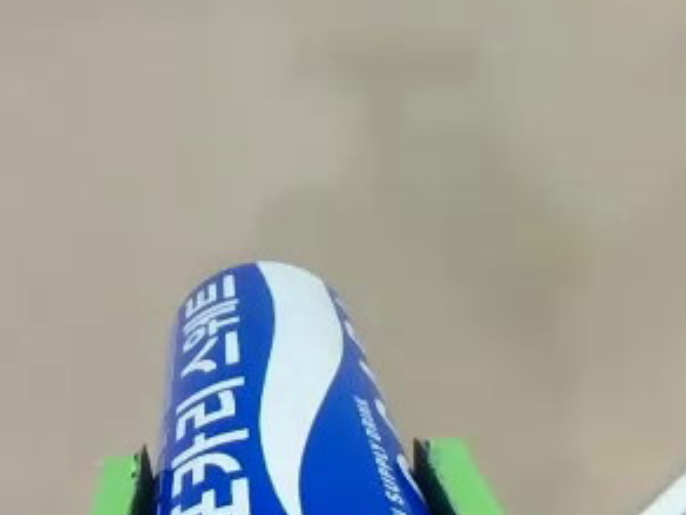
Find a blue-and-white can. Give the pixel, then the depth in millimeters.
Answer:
(292,471), 120 millimeters

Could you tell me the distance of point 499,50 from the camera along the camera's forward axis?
38.9 centimetres

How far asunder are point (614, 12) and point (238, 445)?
1.094 feet

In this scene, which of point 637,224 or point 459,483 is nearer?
point 459,483

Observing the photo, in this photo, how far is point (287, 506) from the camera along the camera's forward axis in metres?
0.112

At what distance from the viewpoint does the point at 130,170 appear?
39.2 centimetres

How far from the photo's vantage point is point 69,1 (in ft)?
1.257

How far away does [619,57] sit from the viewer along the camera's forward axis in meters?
0.391

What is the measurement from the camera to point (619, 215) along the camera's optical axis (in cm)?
39.8

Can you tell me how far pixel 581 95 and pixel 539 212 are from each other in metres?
0.060

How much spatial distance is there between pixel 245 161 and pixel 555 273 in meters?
0.156

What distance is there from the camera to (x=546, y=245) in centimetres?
39.9

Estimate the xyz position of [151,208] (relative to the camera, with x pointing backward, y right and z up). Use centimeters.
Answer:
(-39.4, -9.0, 2.3)

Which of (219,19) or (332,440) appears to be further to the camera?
(219,19)

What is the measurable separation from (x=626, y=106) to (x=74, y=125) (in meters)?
0.265

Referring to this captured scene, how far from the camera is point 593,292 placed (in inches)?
15.80

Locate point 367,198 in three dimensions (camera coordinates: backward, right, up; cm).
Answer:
(-39.5, 1.2, 2.7)
